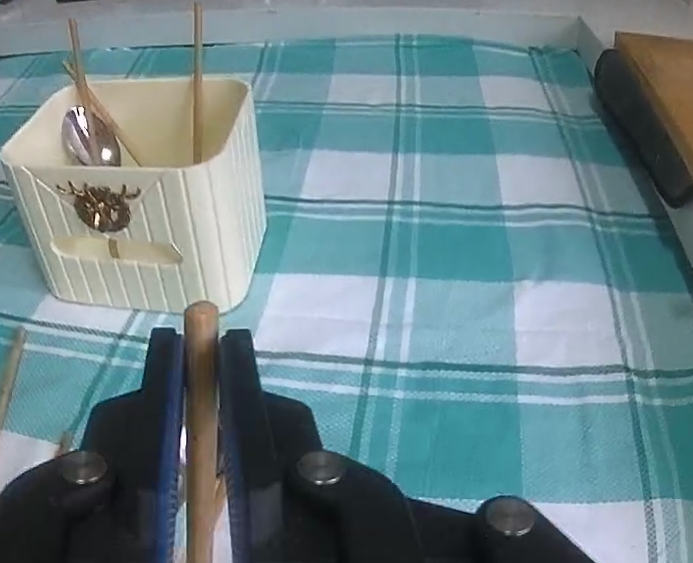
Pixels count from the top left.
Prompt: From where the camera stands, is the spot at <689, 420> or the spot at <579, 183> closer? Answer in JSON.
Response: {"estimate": "spot at <689, 420>"}

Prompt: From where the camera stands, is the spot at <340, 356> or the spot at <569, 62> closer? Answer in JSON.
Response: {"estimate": "spot at <340, 356>"}

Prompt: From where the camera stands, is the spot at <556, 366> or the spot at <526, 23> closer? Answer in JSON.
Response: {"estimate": "spot at <556, 366>"}

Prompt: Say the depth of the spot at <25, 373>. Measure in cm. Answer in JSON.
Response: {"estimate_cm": 37.3}

